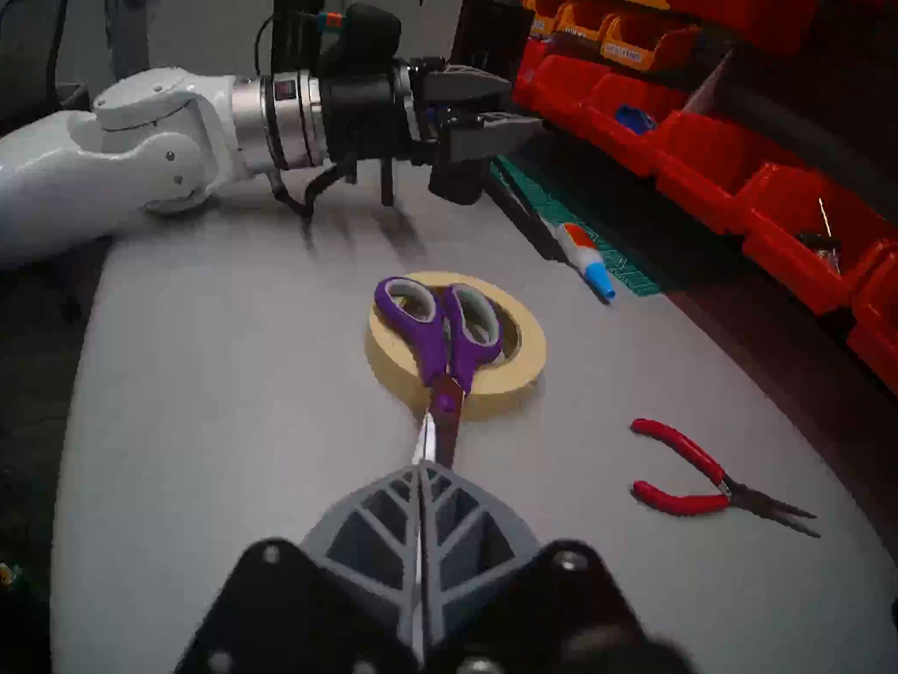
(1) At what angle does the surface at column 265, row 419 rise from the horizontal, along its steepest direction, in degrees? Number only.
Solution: 0
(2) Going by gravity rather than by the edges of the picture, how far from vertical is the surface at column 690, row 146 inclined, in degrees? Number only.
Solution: 9
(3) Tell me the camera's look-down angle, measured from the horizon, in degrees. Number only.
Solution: 40
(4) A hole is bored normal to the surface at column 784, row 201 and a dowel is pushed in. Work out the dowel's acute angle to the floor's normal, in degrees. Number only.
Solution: 79
